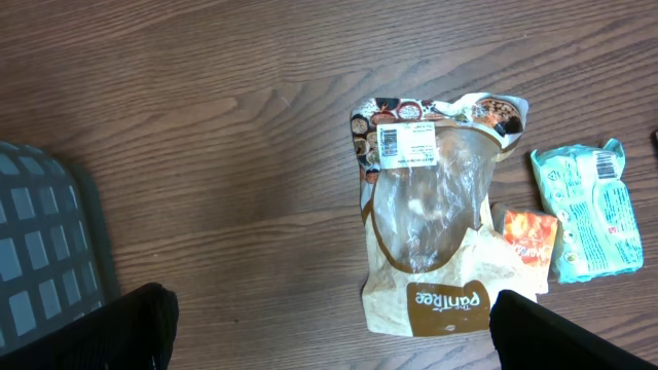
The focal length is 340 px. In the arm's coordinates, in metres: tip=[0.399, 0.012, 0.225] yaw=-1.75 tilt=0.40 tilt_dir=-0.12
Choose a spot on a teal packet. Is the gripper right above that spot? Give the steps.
Teal packet: at (597, 251)
Spot straight below the gripper: (334, 208)
Gap right in the image ≈ 0.231 m
Gap up in the image ≈ -0.031 m
Image right, in the arm's axes = (cos(yaw), sin(yaw)) = (cos(-1.75), sin(-1.75)) = (-0.178, -0.984)
Image up, in the arm's axes = (-sin(yaw), cos(yaw)) = (0.984, -0.178)
Move = gap right · image right + gap up · image up = 0.231 · (-0.178, -0.984) + (-0.031) · (0.984, -0.178) = (-0.072, -0.222) m
Target = tip + move = (0.399, 0.012) + (-0.072, -0.222) = (0.327, -0.210) m
Length of the move = √((-0.072)² + (-0.222)²) = 0.233 m
Lined up (within 0.02 m)? 0.233 ≥ 0.02, so no
